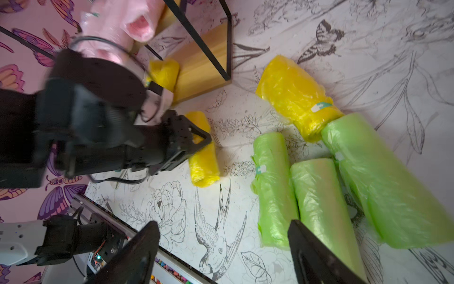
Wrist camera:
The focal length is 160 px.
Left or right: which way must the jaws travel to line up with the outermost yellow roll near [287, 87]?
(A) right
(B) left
(A) right
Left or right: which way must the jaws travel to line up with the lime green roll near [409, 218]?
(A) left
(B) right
(B) right
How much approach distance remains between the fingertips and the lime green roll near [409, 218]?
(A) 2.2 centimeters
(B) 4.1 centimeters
(B) 4.1 centimeters
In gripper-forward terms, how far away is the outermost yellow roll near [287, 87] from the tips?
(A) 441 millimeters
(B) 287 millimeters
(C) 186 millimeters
(C) 186 millimeters
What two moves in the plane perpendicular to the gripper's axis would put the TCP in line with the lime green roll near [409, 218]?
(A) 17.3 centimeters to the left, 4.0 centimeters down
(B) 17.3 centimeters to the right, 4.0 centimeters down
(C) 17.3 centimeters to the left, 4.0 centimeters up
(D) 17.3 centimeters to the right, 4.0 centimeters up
(B) 17.3 centimeters to the right, 4.0 centimeters down
